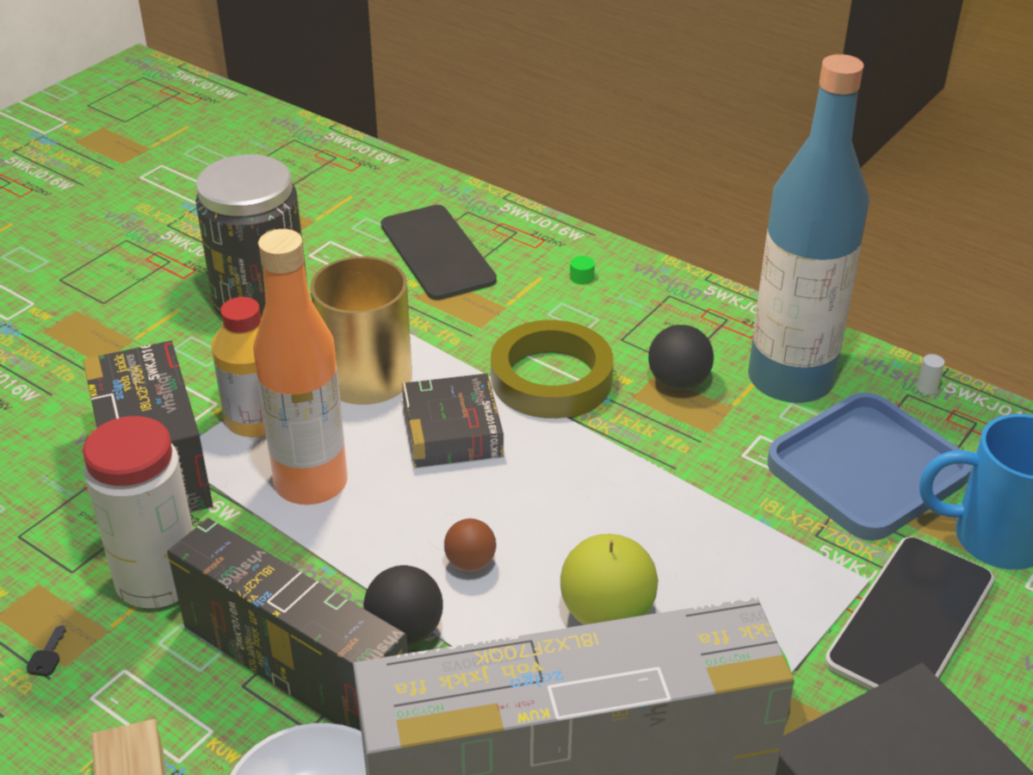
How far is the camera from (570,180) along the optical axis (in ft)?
10.25

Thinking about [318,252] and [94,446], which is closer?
[94,446]

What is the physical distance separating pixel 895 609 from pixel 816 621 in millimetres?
59

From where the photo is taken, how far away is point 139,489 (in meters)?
0.96

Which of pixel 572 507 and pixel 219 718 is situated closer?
pixel 219 718

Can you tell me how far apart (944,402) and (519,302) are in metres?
0.39

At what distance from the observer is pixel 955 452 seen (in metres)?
1.05

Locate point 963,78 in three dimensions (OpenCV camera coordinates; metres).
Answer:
(1.104, -0.762, 3.485)

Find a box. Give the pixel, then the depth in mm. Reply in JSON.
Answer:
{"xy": [452, 420], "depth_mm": 1154}

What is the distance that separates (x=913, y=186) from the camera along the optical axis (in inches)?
122.35

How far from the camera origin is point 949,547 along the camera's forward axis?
108.7cm

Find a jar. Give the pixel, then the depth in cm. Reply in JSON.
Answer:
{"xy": [137, 505], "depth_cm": 96.5}

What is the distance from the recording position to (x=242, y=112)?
5.246ft

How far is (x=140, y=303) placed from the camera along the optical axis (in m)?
1.32

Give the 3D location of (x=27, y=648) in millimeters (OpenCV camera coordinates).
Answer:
(-350, 187, 1010)

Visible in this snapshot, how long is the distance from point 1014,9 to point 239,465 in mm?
3244

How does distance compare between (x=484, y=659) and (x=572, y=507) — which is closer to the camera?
(x=484, y=659)

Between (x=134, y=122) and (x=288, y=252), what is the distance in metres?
0.69

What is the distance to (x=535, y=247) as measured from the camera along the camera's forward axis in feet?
4.58
